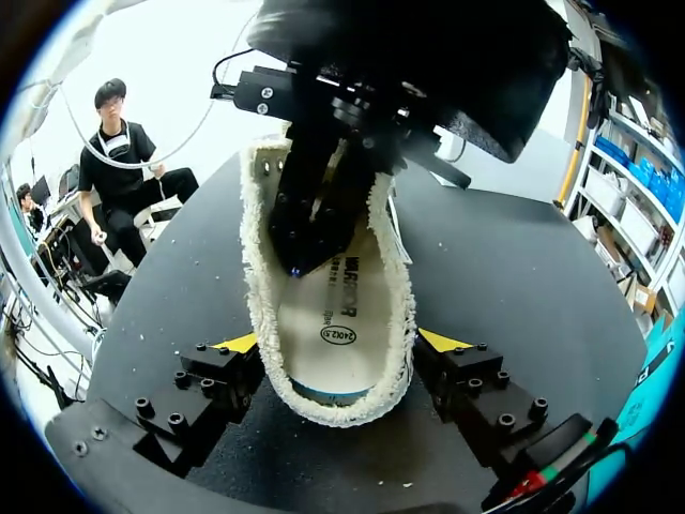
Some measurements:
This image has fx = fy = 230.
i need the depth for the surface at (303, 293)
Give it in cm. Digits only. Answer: 12.3
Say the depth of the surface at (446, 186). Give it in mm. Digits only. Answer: 305
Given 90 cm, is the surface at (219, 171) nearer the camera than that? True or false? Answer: true
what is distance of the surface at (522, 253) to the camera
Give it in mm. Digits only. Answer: 197
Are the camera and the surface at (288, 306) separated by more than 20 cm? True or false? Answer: false
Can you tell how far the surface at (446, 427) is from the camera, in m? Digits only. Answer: 0.088
